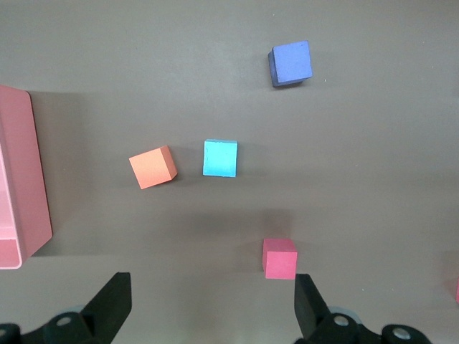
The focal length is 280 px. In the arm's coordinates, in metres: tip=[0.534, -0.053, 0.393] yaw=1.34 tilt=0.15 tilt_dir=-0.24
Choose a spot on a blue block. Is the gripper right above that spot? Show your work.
Blue block: pixel (220, 152)
Going straight down, the gripper lands at: (226, 165)
Gap right in the image ≈ -0.010 m
Gap up in the image ≈ 0.024 m
Image right, in the arm's axes = (cos(yaw), sin(yaw)) = (cos(1.34), sin(1.34)) = (0.229, 0.973)
Image up, in the arm's axes = (-sin(yaw), cos(yaw)) = (-0.973, 0.229)
Move = gap right × image right + gap up × image up = -0.010 × (0.229, 0.973) + 0.024 × (-0.973, 0.229) = (-0.026, -0.004) m
Target = tip + move = (0.534, -0.053) + (-0.026, -0.004) = (0.508, -0.057) m
Distance to move = √((-0.026)² + (-0.004)²) = 0.026 m
Lined up (within 0.02 m)? 0.026 ≥ 0.02, so no
